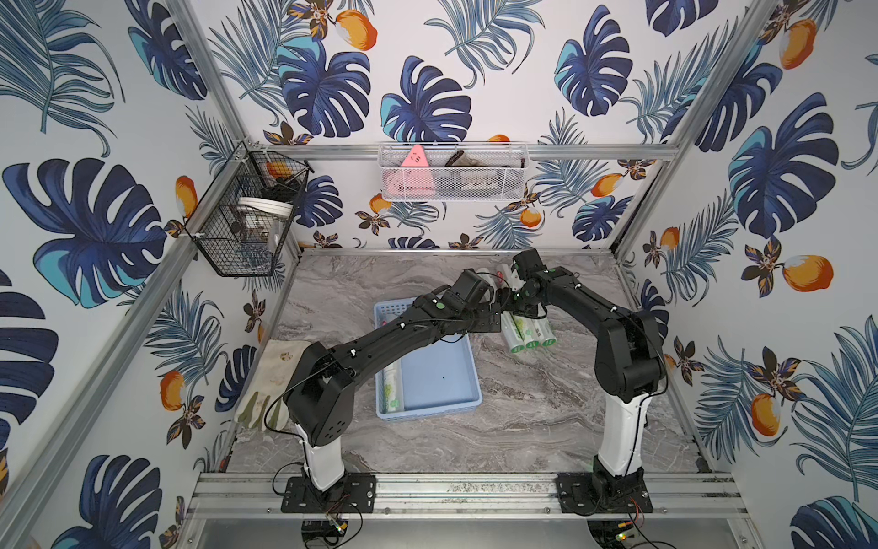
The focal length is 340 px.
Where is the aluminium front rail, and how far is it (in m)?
(401, 494), 0.771 m
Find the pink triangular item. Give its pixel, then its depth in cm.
(411, 180), 88.7 cm
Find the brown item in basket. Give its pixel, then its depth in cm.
(459, 159), 92.3 cm
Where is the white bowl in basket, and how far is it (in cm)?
(265, 209), 80.2 cm
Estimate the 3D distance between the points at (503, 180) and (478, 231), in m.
0.347
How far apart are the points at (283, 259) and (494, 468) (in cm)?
95.2
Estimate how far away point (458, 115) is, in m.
0.887
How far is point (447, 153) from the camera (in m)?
0.931
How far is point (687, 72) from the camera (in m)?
0.819
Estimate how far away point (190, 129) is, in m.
0.756
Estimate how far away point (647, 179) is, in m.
1.049
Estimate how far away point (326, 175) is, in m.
1.052
